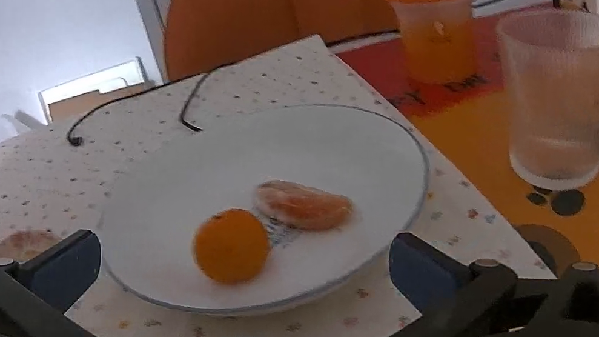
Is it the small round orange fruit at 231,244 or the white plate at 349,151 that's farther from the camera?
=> the white plate
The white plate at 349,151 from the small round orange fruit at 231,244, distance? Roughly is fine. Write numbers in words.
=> one hundred seventeen millimetres
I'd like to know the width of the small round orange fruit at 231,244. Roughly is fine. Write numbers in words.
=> forty-three millimetres
